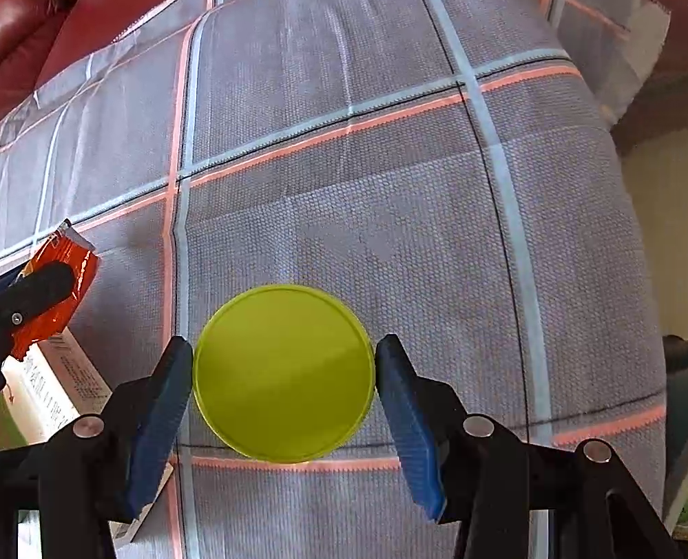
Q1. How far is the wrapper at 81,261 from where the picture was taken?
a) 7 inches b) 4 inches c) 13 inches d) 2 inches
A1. a

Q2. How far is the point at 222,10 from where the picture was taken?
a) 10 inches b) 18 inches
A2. a

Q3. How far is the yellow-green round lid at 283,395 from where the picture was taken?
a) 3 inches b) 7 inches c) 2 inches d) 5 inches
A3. d

